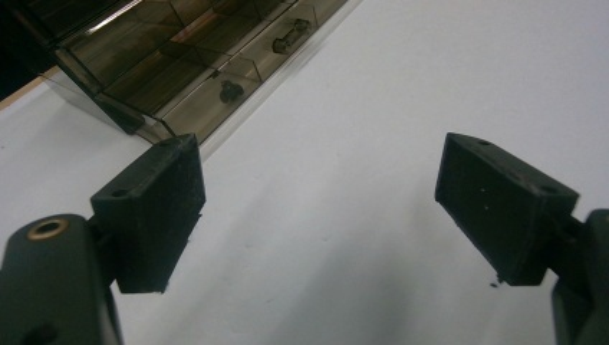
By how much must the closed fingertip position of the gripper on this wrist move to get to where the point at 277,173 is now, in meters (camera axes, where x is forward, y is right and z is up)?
(0.059, -0.019, -0.005)

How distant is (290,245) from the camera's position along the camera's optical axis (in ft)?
0.456

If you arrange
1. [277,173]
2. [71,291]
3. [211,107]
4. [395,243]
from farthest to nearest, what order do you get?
[211,107], [277,173], [395,243], [71,291]

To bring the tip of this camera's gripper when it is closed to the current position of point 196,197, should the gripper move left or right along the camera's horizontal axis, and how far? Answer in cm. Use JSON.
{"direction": "left", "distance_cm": 3.9}

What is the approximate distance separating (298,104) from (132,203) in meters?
0.144

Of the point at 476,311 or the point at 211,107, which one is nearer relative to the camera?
the point at 476,311

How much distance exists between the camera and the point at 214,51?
254 millimetres

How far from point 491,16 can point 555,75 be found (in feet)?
0.220

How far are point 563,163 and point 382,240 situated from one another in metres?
0.082

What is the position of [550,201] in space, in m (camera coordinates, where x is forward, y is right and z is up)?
(0.067, 0.053, -0.006)

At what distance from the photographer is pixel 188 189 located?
0.093m

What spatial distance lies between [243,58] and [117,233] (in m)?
0.157

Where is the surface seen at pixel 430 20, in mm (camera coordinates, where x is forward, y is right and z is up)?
(214, 87, 105)

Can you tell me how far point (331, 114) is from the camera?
18.4 cm

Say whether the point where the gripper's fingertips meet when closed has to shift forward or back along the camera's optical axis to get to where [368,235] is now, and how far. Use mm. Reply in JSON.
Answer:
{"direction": "forward", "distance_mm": 25}

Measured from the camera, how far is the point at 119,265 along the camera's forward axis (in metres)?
0.071

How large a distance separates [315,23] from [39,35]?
17.5 cm

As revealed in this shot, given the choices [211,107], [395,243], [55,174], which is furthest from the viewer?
[55,174]

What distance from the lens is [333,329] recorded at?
0.114m

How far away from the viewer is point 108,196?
67 millimetres

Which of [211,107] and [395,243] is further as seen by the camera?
[211,107]

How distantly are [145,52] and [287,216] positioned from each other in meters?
0.159

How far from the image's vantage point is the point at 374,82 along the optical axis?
7.52 inches

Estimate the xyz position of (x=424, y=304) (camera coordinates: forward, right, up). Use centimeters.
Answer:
(11.1, 4.3, -4.7)

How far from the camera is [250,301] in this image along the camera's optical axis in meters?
0.128

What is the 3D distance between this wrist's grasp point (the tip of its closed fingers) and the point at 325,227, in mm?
44

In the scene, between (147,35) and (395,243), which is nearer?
(395,243)
